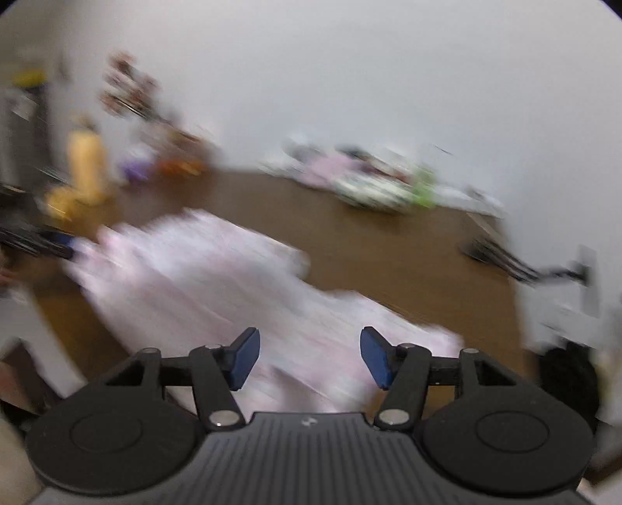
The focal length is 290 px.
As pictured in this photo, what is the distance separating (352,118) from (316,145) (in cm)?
11.1

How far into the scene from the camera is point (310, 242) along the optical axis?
1.354ft

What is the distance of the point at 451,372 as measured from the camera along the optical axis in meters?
0.080

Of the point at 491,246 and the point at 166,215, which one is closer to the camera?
the point at 491,246

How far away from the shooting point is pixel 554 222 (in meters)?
0.492

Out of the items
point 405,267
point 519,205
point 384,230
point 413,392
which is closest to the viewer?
point 413,392

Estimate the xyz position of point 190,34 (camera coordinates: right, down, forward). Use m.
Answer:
(-0.359, -0.682, 0.596)

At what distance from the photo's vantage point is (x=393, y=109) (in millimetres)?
543

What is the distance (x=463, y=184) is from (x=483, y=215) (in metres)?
0.103

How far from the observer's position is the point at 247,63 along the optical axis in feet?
1.971

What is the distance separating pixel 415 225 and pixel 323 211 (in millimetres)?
161

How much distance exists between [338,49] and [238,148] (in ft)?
1.231

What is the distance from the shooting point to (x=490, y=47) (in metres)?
0.391

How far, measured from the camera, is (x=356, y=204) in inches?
20.04

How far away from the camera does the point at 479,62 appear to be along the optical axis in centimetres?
41.8

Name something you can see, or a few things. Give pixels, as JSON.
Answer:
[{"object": "garment", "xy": [233, 280]}]

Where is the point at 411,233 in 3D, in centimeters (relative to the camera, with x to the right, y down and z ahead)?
(15.1, -5.0, 42.4)

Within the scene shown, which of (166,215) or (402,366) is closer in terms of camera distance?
(402,366)
